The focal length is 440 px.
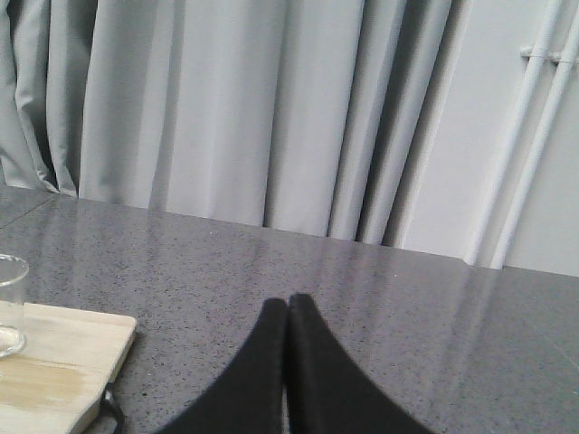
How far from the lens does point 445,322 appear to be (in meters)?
0.535

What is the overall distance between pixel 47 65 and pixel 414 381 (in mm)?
632

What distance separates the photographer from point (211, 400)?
0.070 meters

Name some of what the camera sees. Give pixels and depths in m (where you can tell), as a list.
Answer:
- beaker [10,303]
- board [53,361]: 0.321 m

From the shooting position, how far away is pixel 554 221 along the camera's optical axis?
763 mm

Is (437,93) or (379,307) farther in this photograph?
(437,93)

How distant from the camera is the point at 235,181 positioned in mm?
712

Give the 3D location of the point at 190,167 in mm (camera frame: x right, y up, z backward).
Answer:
(-168, 66, -729)

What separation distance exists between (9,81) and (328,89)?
458 millimetres

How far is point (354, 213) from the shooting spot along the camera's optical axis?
745 millimetres

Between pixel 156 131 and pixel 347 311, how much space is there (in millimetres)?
415

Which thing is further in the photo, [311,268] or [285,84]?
[285,84]

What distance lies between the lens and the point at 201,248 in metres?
0.606

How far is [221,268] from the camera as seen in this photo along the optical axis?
0.560m

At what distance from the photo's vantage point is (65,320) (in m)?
0.370

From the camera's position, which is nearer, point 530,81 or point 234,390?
point 234,390

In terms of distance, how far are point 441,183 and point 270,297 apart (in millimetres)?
380

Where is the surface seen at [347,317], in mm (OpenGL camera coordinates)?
(62, -124, -500)
